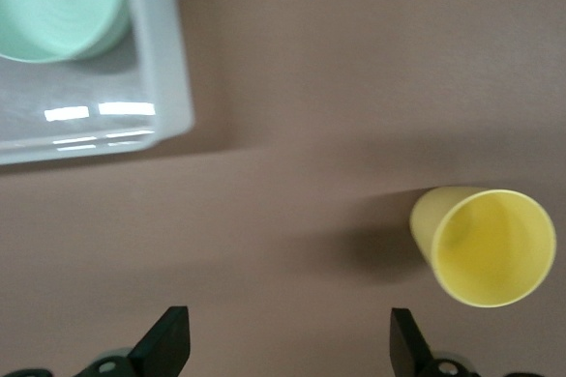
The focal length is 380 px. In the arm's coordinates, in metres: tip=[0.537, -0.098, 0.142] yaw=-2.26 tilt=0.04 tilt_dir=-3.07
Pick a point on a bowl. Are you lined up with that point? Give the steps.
Bowl: pixel (63, 3)
Spot straight below the gripper: (294, 247)
Offset right in the picture ≈ -0.166 m
Offset up in the picture ≈ 0.190 m
Picture right, in the arm's axes = (cos(yaw), sin(yaw)) = (cos(-2.26), sin(-2.26)) = (-0.636, -0.772)
Picture up, in the arm's axes = (-sin(yaw), cos(yaw)) = (0.772, -0.636)
Move = offset right * picture right + offset up * picture up = -0.166 * (-0.636, -0.772) + 0.190 * (0.772, -0.636) = (0.252, 0.007) m
Goal = tip + move = (0.537, -0.098) + (0.252, 0.007) = (0.789, -0.091) m
Distance to move = sqrt(0.252^2 + 0.007^2) = 0.252 m
Lined up (within 0.02 m)? 0.252 >= 0.02, so no
